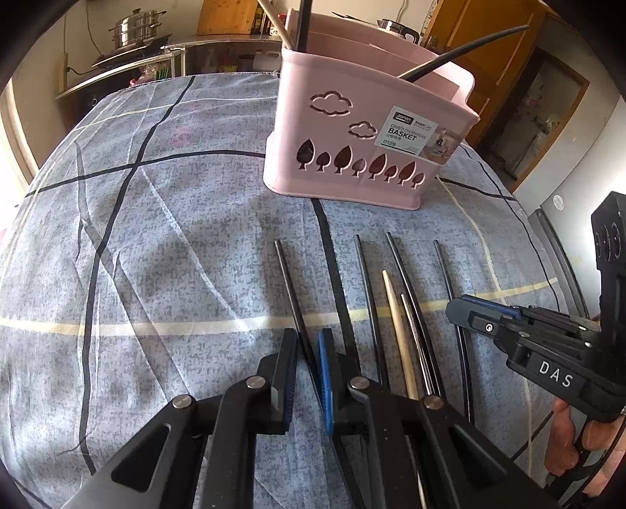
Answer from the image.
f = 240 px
The distance of the worktop at x=155, y=254 from the surface at x=441, y=318 is about 199 millimeters.
Taking depth into account, the surface at x=253, y=235 and the pink basket at x=353, y=156 are 91 millimeters apart.
In camera coordinates, the worktop at x=155, y=254 has a depth of 130 millimeters.
From the viewpoint of this photo, the pink basket at x=353, y=156 is 158 millimeters away.
